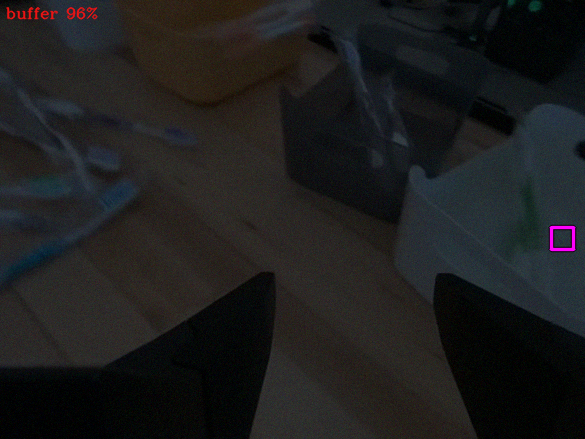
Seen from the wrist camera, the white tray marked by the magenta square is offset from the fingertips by 7.9 inches right.
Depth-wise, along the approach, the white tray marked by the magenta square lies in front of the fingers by 8.6 inches.
